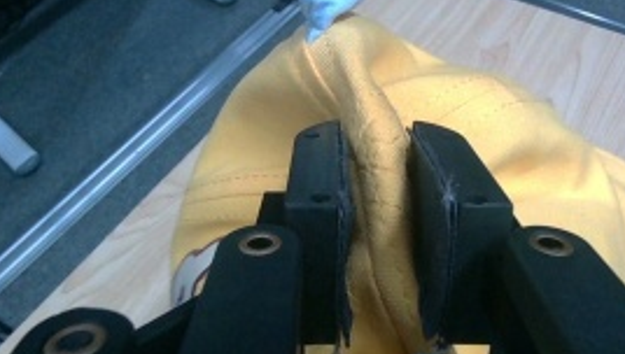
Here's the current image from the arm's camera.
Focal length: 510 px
Q1. I want the one farther from the camera, the spot at <574, 80> or the yellow fabric at <376, 150>. Tell me briefly.
A1. My answer is the spot at <574, 80>.

Q2. How far do you reckon the spot at <101, 189> is from the spot at <213, 80>? A rough figure will do. Tell me briefly.
A2. Best guess: 0.4 meters.

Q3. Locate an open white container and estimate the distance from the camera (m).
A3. I can't answer that: there isn't an open white container in the photo.

